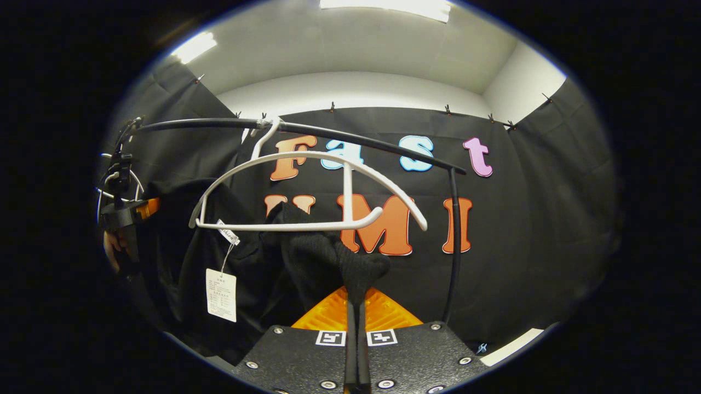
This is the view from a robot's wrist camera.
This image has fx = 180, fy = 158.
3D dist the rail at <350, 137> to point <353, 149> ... 708 mm
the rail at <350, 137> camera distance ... 291 mm
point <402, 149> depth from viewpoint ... 326 mm
